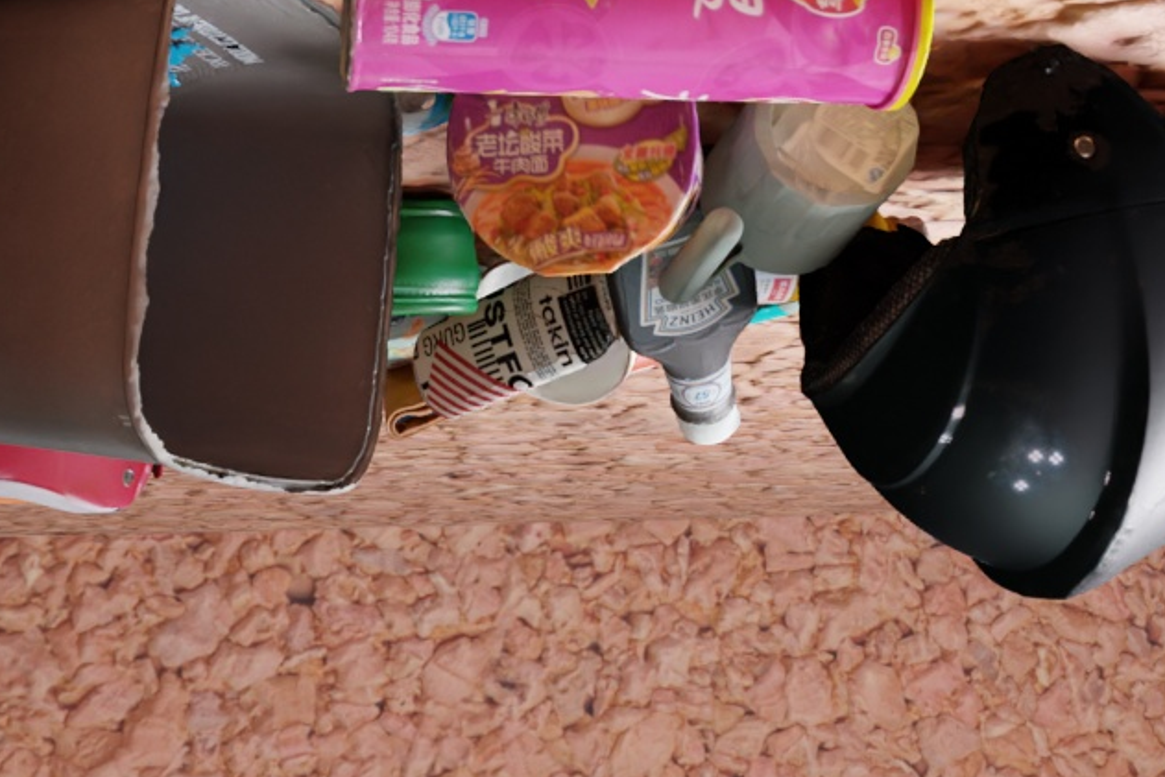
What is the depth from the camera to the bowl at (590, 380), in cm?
109.2
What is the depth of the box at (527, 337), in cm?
104.5
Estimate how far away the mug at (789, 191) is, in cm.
80.4
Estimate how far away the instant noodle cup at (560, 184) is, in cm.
75.6
